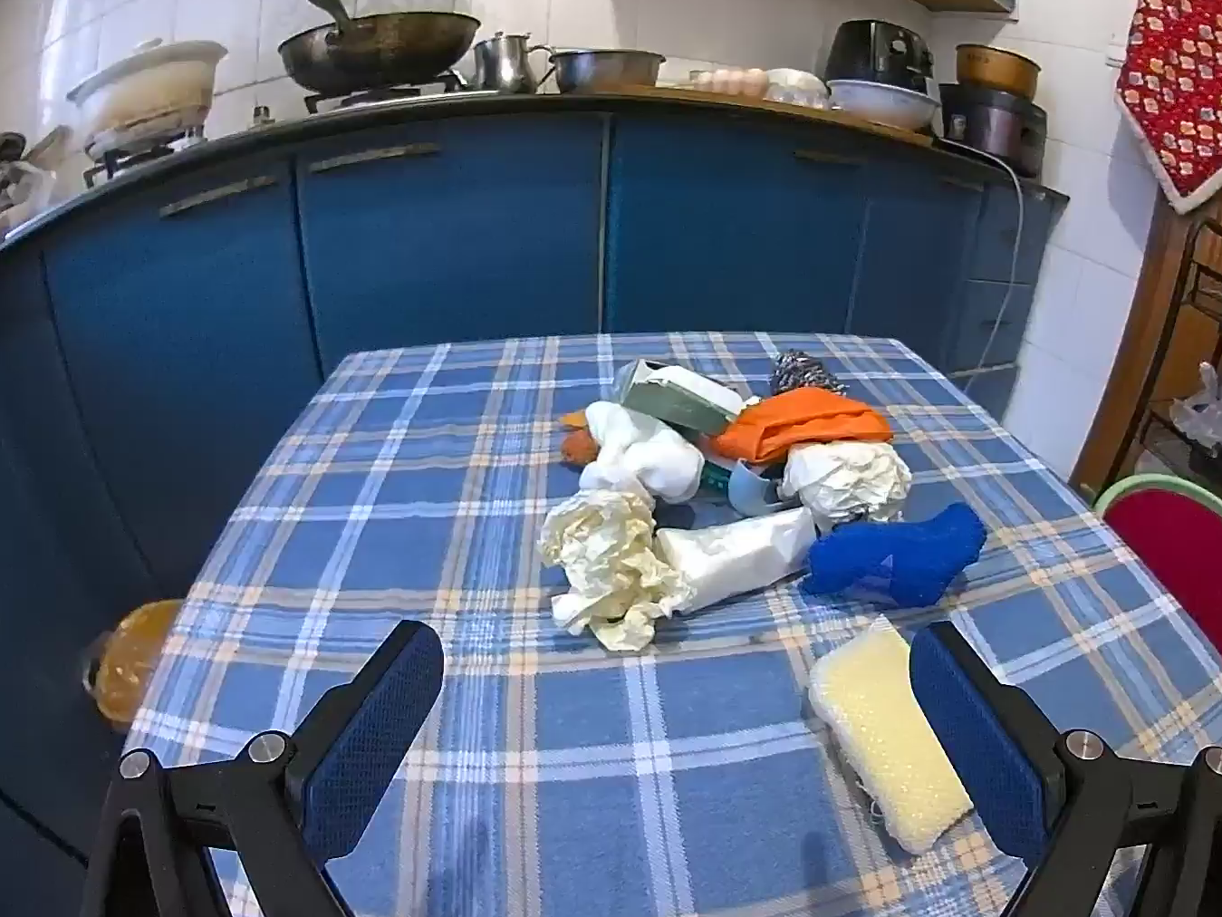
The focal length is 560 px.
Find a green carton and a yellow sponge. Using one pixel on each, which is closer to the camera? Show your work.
Green carton: pixel (681, 393), depth ≈ 27.4 cm
Yellow sponge: pixel (885, 738), depth ≈ 16.7 cm
Comparison: 16.7 < 27.4
Answer: yellow sponge
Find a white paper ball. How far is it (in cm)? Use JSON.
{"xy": [853, 479], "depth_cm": 26.1}
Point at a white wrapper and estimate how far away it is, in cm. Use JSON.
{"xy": [740, 556], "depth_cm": 24.1}
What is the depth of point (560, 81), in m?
0.781
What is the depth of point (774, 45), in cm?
108.2
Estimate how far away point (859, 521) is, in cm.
26.5
